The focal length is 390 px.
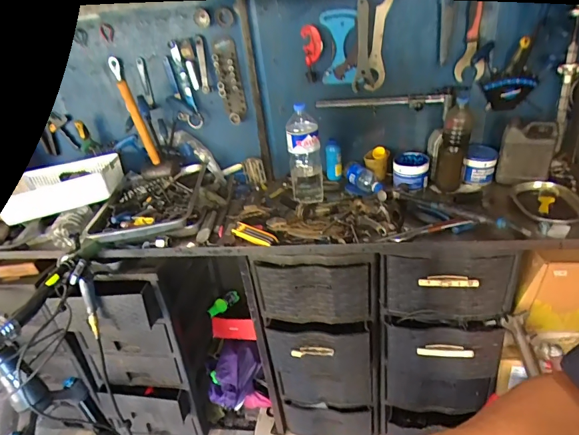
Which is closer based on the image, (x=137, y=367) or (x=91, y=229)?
(x=91, y=229)

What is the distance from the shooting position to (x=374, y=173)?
1217mm

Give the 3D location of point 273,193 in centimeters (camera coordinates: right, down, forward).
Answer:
(-5.2, -7.8, 125.5)

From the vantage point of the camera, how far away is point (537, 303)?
3.342 ft

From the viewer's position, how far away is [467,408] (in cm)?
118.9

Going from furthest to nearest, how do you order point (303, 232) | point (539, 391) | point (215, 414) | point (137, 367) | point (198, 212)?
point (215, 414) > point (137, 367) > point (198, 212) > point (303, 232) > point (539, 391)

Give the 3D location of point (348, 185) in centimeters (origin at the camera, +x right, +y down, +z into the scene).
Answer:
(18.7, -10.2, 124.2)

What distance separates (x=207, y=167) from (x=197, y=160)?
4.2 cm

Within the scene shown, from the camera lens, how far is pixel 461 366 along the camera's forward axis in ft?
3.45

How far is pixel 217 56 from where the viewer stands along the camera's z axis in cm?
113.4

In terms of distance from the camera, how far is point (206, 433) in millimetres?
1452

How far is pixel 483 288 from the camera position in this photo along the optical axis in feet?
3.23

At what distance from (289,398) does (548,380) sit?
107.7cm

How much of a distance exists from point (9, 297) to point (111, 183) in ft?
1.55

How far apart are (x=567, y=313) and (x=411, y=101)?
0.70 m

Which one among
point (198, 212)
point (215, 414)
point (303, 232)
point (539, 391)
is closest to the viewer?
point (539, 391)

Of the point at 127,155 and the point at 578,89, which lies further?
the point at 127,155

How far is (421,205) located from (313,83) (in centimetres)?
47.7

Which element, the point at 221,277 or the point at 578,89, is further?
the point at 221,277

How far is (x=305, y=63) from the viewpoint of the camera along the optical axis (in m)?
1.12

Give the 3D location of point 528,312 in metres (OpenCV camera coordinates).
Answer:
(0.617, 0.245, 1.014)

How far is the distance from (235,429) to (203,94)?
121.3cm

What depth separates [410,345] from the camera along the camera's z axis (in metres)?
1.07
